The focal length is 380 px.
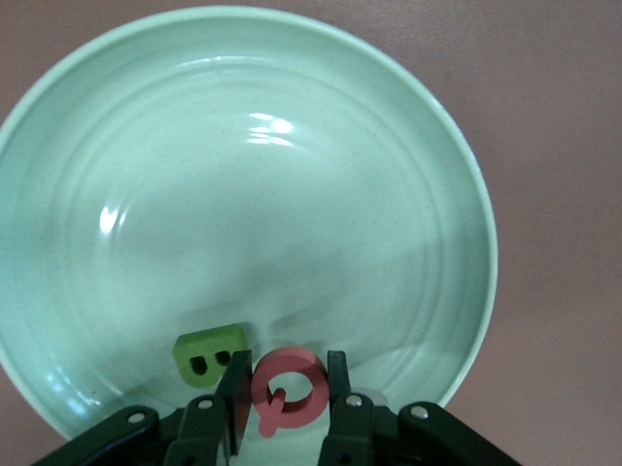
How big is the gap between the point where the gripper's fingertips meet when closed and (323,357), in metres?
0.019

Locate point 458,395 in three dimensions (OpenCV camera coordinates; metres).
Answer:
(0.074, 0.082, 0.190)

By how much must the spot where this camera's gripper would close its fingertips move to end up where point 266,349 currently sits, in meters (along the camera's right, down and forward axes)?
(-0.010, -0.007, 0.009)

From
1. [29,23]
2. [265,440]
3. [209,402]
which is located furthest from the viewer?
[265,440]

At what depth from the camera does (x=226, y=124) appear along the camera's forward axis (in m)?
0.149

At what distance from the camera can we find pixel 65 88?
12.7 centimetres

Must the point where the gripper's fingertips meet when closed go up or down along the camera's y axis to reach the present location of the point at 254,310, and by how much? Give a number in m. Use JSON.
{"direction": "up", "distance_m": 0.026}

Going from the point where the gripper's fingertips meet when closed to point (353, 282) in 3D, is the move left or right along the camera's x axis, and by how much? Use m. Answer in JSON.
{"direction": "right", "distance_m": 0.029}

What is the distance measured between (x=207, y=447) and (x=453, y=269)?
0.114 meters

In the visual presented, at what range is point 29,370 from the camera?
0.486ft

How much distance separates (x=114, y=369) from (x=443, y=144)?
16.8cm

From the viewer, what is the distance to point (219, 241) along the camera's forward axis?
0.526 feet

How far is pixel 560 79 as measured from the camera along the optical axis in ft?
0.505

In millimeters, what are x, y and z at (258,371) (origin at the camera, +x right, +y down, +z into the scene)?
(-21, 53, 146)

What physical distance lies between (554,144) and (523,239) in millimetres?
43

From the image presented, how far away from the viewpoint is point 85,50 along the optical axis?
119 mm

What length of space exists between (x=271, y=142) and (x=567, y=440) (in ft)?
0.715

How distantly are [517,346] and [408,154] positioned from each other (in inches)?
4.44

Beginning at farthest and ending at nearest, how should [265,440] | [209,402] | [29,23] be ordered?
1. [265,440]
2. [29,23]
3. [209,402]

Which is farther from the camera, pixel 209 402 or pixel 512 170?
pixel 512 170

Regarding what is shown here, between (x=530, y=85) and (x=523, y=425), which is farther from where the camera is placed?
(x=523, y=425)

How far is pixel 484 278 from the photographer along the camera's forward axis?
14.7cm

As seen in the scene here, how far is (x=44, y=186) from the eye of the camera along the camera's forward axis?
0.470ft

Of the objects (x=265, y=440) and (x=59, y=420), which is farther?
(x=265, y=440)

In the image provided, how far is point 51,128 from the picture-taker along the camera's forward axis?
134 millimetres

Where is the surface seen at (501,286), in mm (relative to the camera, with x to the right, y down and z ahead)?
(88, 25, 176)

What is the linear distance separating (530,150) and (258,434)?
179 mm
